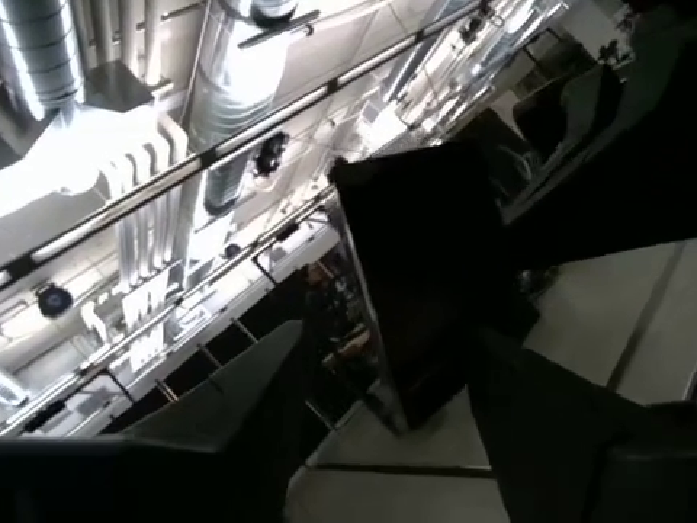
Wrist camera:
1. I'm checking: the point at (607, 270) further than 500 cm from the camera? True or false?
false
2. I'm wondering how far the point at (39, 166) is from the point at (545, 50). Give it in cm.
465.5
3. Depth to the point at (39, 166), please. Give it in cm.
216.9
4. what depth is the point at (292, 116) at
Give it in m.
3.469
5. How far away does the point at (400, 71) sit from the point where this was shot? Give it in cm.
475.1
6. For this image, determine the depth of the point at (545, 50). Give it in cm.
478.2
